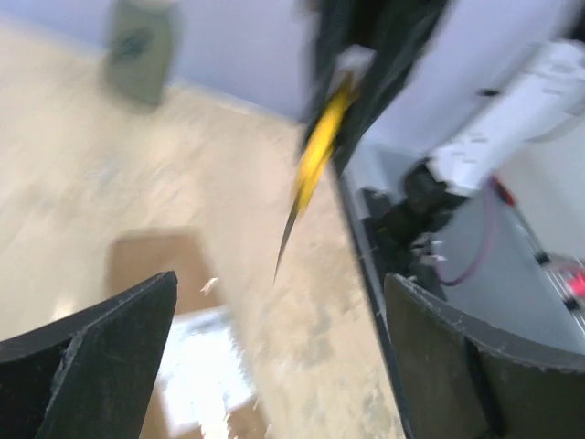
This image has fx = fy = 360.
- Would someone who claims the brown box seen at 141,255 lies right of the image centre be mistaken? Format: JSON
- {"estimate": "yes"}
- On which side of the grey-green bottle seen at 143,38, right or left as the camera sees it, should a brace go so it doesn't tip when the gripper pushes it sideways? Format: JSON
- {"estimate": "left"}
